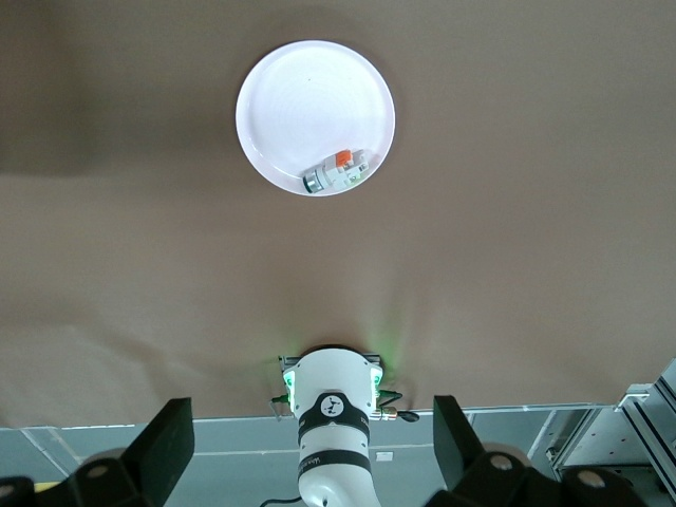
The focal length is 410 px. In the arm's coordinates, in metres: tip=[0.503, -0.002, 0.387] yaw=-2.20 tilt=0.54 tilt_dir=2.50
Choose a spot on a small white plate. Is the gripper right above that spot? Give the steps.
Small white plate: pixel (313, 100)
Spot straight below the gripper: (328, 102)
Offset right in the picture ~ -0.018 m
Offset up in the picture ~ 0.002 m
Picture right, in the arm's axes = (cos(yaw), sin(yaw)) = (cos(-2.20), sin(-2.20)) = (-0.589, -0.808)
Picture up, in the arm's axes = (-sin(yaw), cos(yaw)) = (0.808, -0.589)
Move = offset right * picture right + offset up * picture up = -0.018 * (-0.589, -0.808) + 0.002 * (0.808, -0.589) = (0.012, 0.013) m
New position = tip + move = (0.503, -0.002) + (0.012, 0.013) = (0.515, 0.011) m
Distance to move = sqrt(0.012**2 + 0.013**2) = 0.018 m
Lined up (within 0.02 m)? 0.018 < 0.02, so yes
